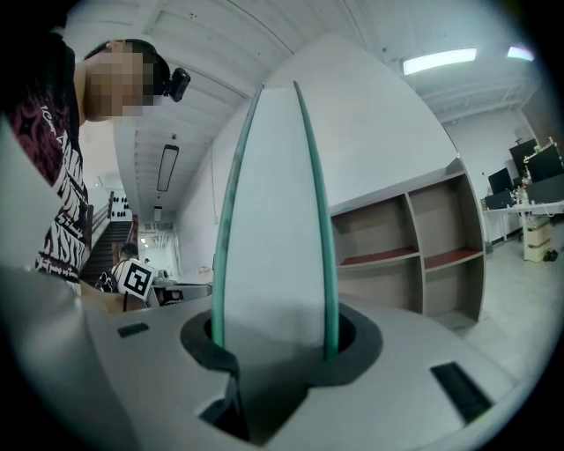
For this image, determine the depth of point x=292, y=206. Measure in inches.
2.9 in
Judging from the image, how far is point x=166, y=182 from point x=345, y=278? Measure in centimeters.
259.4 cm
